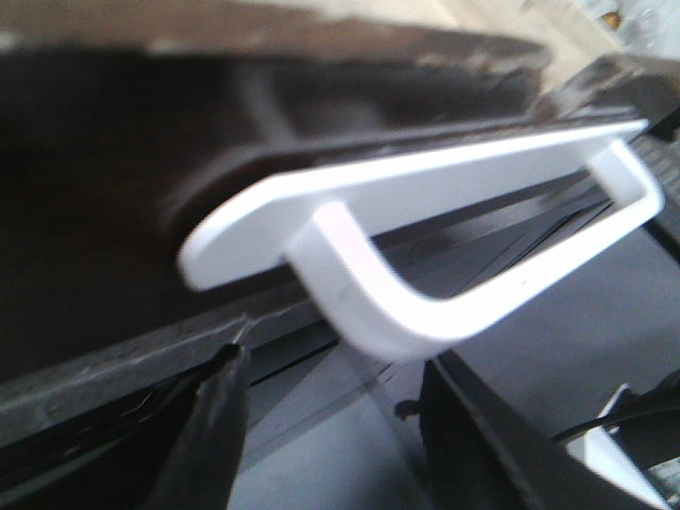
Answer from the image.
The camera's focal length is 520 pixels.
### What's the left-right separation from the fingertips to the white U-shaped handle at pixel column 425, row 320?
right: 0.6 inches

